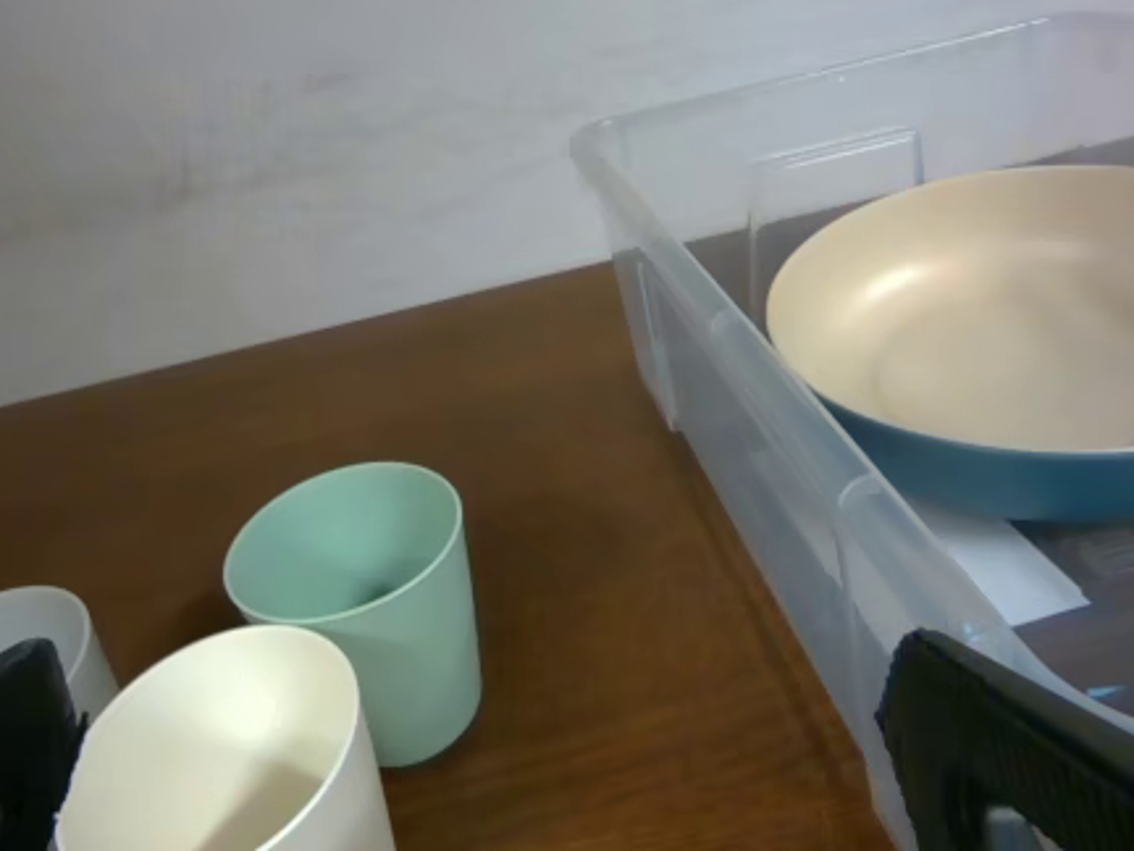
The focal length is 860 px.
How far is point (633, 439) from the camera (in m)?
0.43
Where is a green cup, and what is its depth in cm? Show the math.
Pixel: (347, 552)
Edges: (291, 489), (479, 694)
Size in the image = √((479 − 291)² + (694 − 489)²) = 278 px
Real size ≈ 9.7 cm
Depth = focal length × real size ÷ size in the image = 860 × 9.7 ÷ 278 = 30.0 cm
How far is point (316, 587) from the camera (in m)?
0.31
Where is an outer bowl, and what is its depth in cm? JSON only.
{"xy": [1048, 324], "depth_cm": 38.5}
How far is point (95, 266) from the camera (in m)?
0.60
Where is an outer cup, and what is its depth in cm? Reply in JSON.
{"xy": [227, 760], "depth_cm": 25.5}
